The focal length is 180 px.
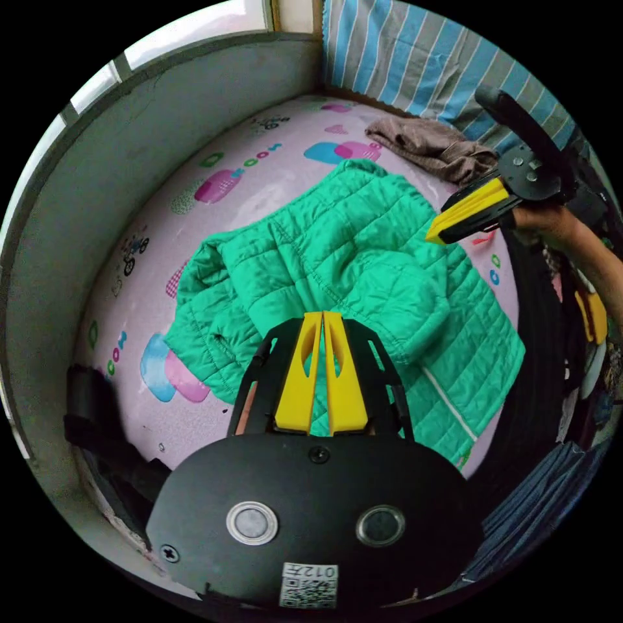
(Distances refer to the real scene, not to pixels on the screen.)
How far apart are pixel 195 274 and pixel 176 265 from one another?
0.138 metres

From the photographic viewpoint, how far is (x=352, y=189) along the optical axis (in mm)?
233

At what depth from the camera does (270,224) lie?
22.0 centimetres

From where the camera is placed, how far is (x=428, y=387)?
224mm

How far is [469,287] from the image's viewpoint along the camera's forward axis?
0.797ft

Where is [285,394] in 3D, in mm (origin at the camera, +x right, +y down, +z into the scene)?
(-12, 32, 71)

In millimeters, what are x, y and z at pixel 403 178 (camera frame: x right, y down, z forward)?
(167, -261, 259)

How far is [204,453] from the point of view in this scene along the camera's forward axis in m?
0.043

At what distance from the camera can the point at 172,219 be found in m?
0.316

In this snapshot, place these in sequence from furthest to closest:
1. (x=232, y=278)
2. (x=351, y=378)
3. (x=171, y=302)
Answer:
(x=171, y=302) → (x=232, y=278) → (x=351, y=378)

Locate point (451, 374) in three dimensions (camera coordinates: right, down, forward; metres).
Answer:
(0.210, 0.088, 0.224)

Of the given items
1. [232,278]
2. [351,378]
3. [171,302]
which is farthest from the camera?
[171,302]

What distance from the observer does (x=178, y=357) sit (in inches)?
8.17

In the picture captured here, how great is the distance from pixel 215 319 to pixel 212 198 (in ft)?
1.004

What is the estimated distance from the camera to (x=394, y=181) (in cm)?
25.0

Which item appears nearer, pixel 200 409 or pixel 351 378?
pixel 351 378

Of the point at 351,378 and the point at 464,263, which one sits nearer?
the point at 351,378

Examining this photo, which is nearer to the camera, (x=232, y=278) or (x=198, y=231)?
(x=232, y=278)

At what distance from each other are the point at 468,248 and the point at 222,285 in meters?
0.469

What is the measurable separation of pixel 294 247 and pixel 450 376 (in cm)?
29.3

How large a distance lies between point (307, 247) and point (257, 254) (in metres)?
0.063

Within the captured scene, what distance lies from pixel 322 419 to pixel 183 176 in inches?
26.77

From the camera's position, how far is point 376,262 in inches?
8.90
